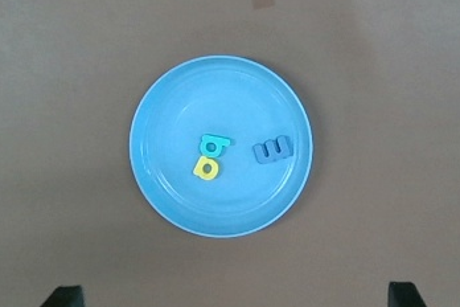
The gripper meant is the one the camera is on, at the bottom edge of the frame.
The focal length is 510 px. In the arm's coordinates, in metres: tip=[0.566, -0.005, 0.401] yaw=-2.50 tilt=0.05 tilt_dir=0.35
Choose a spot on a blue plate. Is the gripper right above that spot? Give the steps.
Blue plate: at (218, 189)
Where the gripper would land: (278, 128)
Error right in the picture ≈ -0.068 m
Error up in the picture ≈ -0.068 m
Picture right, in the arm's axes = (cos(yaw), sin(yaw)) = (cos(-2.50), sin(-2.50)) = (-0.801, -0.598)
Picture up, in the arm's axes = (-sin(yaw), cos(yaw)) = (0.598, -0.801)
Move = error right × picture right + error up × picture up = -0.068 × (-0.801, -0.598) + (-0.068) × (0.598, -0.801) = (0.014, 0.095) m
Target = tip + move = (0.566, -0.005) + (0.014, 0.095) = (0.580, 0.090) m
Length of the move = √(0.014² + 0.095²) = 0.096 m
Lined up (within 0.02 m)? 0.096 ≥ 0.02, so no
